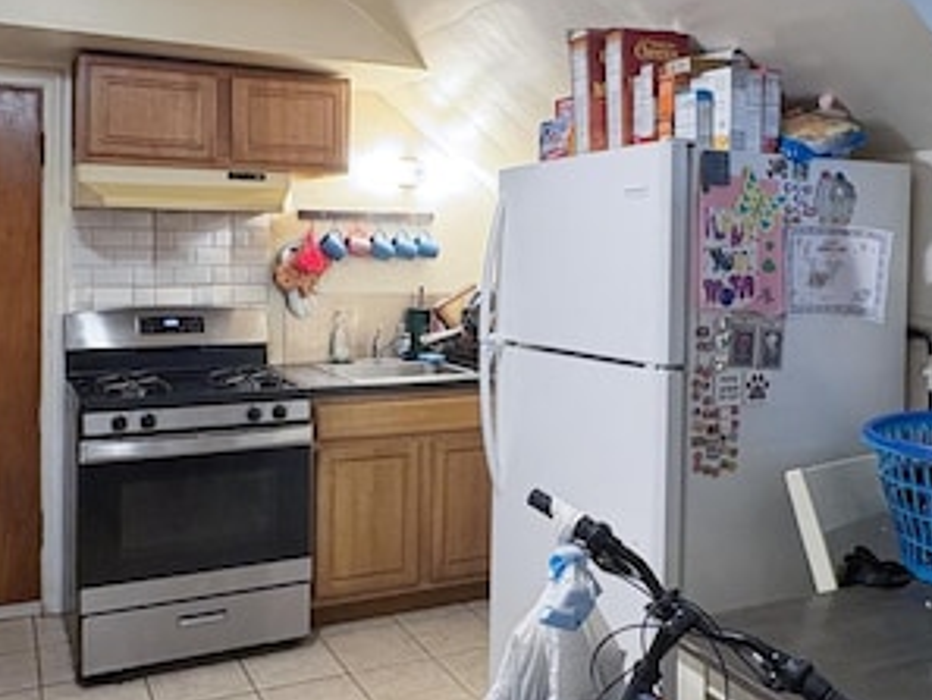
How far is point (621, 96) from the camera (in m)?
2.518
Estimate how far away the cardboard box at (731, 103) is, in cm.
230.1
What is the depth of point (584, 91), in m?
2.602
